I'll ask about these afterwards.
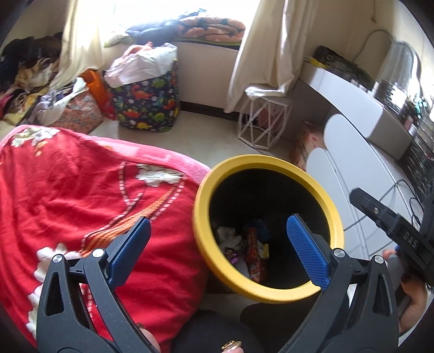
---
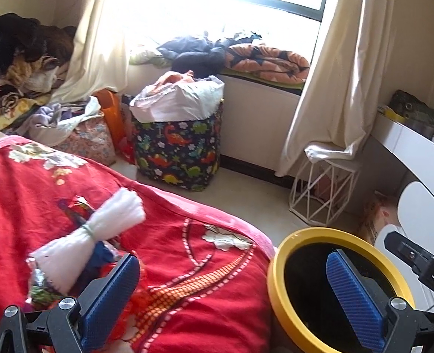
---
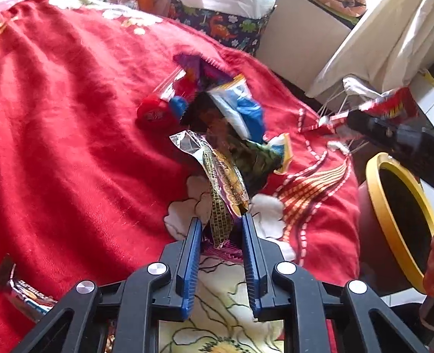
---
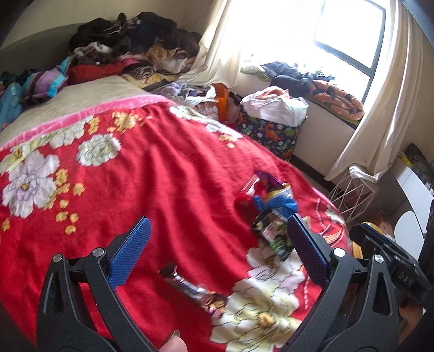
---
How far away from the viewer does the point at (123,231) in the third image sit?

Around 124 millimeters

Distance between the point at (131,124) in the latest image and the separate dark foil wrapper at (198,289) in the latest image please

Around 399 millimeters

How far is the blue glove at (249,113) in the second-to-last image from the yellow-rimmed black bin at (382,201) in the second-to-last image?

Around 221 millimeters

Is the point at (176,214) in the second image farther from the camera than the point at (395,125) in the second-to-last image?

Yes

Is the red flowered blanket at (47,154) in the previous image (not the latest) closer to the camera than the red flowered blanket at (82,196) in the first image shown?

Yes

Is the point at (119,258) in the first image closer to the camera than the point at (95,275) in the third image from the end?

Yes

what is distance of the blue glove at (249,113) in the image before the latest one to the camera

Around 183 millimeters

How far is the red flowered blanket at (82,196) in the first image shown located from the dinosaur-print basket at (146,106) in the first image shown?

Around 920 millimeters

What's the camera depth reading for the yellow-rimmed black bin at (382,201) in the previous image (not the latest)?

Around 252 millimeters

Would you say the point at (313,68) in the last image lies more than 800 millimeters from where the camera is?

Yes

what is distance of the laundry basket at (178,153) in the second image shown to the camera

Around 1191 millimeters

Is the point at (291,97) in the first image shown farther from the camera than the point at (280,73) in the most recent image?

No

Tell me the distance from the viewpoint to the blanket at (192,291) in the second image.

Around 245 millimeters

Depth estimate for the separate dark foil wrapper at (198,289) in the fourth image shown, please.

Around 139 millimeters

